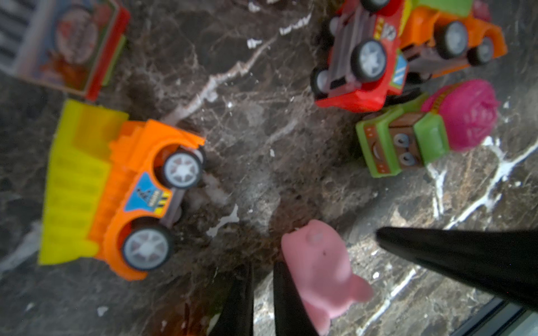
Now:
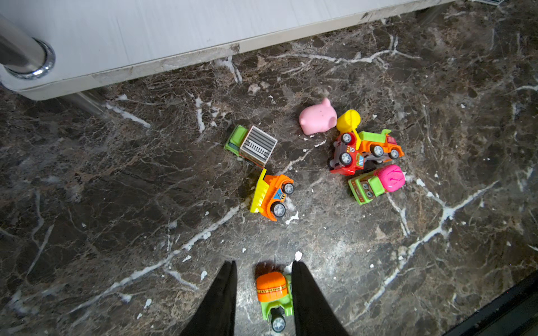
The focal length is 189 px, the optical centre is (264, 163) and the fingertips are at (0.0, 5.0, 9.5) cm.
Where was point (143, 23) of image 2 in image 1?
out of view
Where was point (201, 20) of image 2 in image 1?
out of view
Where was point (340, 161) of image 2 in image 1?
[354, 70]
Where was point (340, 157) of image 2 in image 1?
[356, 56]
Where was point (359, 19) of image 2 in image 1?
out of view
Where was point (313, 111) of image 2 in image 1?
out of view
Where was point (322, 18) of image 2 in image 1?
out of view
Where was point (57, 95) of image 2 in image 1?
out of view
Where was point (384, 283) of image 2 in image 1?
[389, 295]
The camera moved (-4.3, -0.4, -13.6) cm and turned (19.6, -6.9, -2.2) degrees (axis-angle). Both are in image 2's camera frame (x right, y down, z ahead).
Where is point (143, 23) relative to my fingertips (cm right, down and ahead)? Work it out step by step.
In image 1: out of view, so can't triangulate
Depth ≈ 15.3 cm
Right of the camera ≈ -9.8 cm
Down from the camera ≈ -10.6 cm
From the fingertips = (right, down, depth) - fingertips = (-9.8, -10.6, 15.3) - (0.0, 5.0, 9.5) = (-9.8, -15.6, 5.8) cm
Between the fingers? no
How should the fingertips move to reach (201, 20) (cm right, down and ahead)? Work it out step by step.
In image 1: out of view, so can't triangulate
Depth ≈ 16.2 cm
Right of the camera ≈ -5.4 cm
Down from the camera ≈ -11.5 cm
From the fingertips = (right, down, depth) - fingertips = (-5.4, -11.5, 16.2) - (0.0, 5.0, 9.5) = (-5.4, -16.5, 6.7) cm
Between the fingers? no
